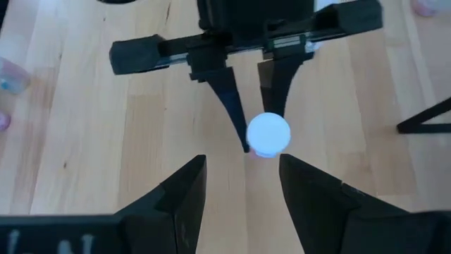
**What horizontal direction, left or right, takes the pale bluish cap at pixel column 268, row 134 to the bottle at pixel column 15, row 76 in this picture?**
Left.

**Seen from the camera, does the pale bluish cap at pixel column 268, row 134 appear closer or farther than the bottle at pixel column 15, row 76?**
Closer.

